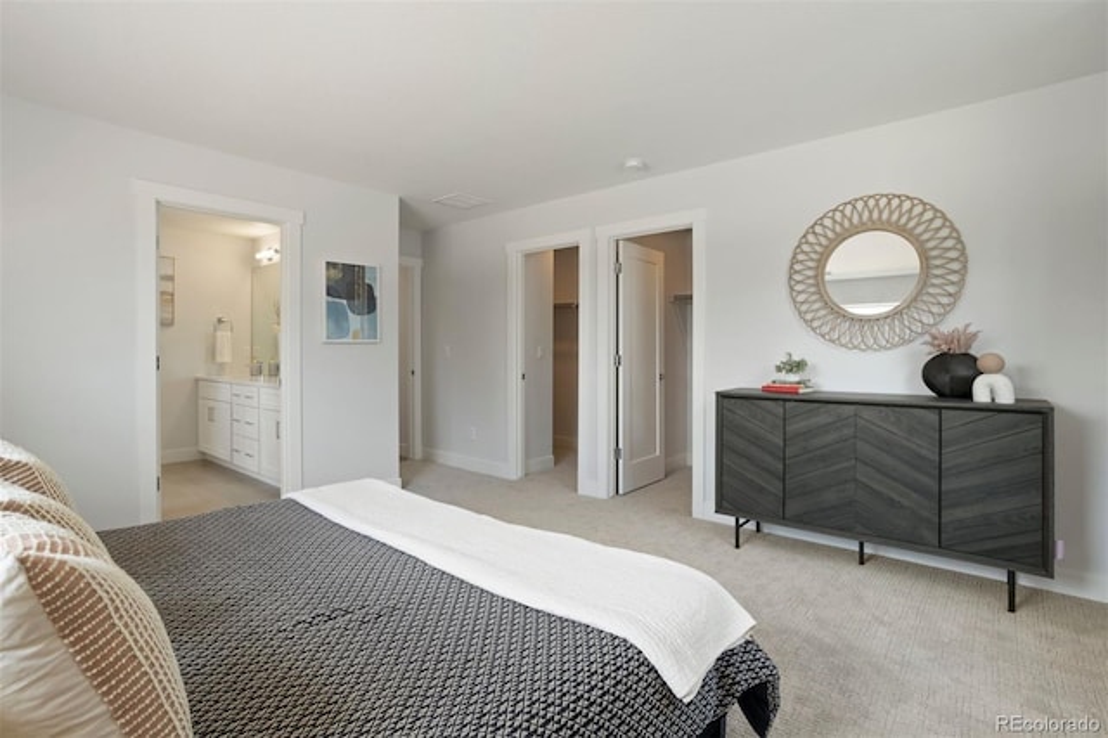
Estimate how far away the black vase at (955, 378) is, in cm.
272.9
